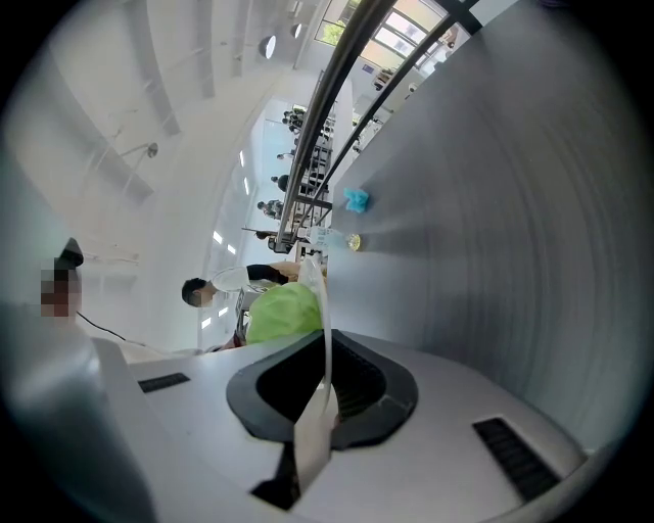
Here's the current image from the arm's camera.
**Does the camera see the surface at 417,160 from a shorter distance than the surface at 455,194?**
nope

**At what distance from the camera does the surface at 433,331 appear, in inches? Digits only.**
9.5

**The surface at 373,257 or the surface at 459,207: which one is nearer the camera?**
surface at 459,207

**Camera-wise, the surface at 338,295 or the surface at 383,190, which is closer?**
surface at 383,190

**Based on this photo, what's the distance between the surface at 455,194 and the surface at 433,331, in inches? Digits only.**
10.3

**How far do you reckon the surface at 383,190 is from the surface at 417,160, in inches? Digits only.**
5.6

